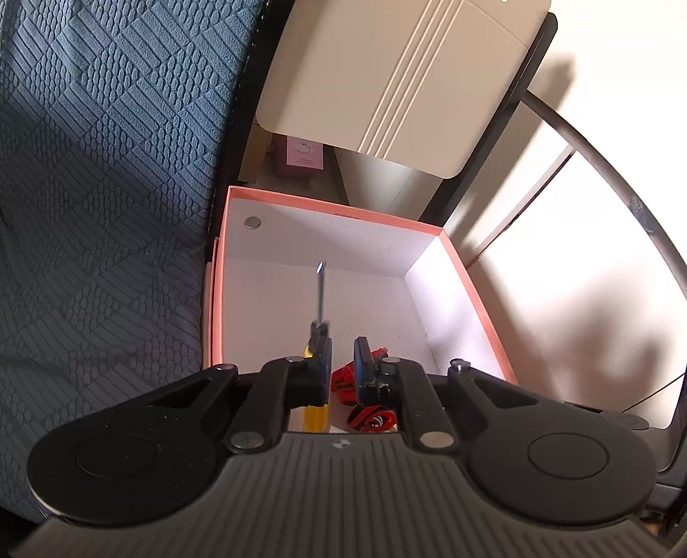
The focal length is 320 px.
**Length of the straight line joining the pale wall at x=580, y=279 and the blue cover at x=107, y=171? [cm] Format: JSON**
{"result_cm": 62.9}

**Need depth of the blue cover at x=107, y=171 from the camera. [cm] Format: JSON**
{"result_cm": 29.3}

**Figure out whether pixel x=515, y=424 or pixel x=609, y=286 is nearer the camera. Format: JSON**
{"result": "pixel x=515, y=424"}

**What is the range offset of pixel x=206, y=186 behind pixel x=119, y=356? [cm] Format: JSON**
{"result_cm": 7.4}

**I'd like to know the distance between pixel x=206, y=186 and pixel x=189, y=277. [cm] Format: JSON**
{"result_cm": 11.0}

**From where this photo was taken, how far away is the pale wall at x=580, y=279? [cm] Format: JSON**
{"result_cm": 35.9}

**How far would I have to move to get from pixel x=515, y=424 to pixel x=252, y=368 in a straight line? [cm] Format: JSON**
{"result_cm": 30.6}

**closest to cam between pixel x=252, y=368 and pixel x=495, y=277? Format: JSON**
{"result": "pixel x=252, y=368"}

